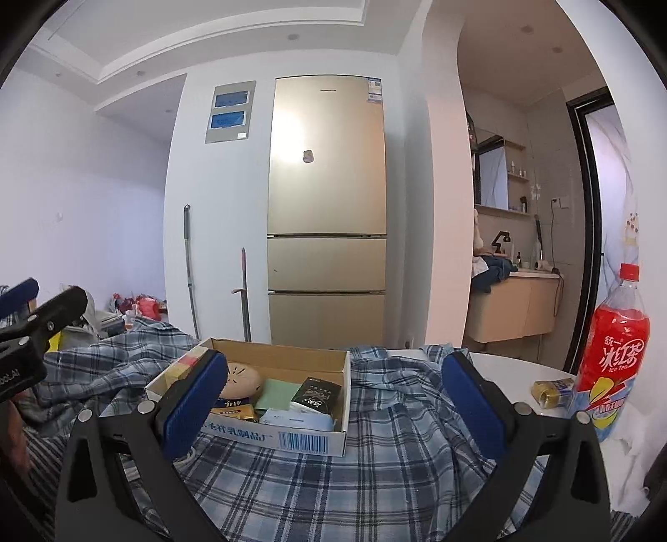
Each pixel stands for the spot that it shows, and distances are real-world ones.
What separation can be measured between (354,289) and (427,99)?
1099mm

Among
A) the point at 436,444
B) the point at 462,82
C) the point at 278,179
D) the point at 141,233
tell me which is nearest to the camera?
the point at 436,444

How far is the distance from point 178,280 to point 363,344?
1.371 meters

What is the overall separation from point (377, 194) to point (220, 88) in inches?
60.46

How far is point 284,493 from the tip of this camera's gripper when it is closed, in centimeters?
16.3

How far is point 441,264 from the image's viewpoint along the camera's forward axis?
1.201 m

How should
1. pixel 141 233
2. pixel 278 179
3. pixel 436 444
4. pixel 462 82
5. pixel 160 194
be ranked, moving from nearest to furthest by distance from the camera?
pixel 436 444, pixel 278 179, pixel 462 82, pixel 141 233, pixel 160 194

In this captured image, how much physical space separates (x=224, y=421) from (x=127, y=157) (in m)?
3.507

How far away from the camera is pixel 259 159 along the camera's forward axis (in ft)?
4.990

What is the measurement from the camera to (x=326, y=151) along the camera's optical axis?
3.408 ft

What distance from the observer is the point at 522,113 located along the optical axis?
1.457 metres

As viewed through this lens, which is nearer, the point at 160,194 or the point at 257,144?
the point at 257,144

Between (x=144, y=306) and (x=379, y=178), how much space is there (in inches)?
110.55

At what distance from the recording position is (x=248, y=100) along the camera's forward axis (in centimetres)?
144.1

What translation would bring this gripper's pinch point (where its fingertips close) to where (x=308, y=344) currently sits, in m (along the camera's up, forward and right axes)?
(-0.271, 1.034, -0.113)

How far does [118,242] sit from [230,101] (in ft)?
7.131

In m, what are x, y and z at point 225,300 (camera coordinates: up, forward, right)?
(-0.150, 1.650, -0.735)

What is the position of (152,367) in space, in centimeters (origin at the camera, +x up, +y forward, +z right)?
(-14.5, 32.1, -29.1)

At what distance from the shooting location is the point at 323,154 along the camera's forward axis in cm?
104.1

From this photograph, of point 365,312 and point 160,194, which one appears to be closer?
point 365,312

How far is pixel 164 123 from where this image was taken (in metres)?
2.246

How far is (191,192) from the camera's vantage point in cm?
153.3

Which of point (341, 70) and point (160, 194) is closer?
point (341, 70)

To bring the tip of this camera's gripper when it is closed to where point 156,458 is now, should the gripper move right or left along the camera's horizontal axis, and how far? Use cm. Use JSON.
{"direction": "left", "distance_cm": 4.6}

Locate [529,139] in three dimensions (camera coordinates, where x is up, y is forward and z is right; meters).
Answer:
(1.210, 1.489, 1.718)

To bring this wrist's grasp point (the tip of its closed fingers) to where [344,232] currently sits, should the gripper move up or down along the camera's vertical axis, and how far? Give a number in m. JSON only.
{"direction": "up", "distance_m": 0.237}

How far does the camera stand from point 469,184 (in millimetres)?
1141
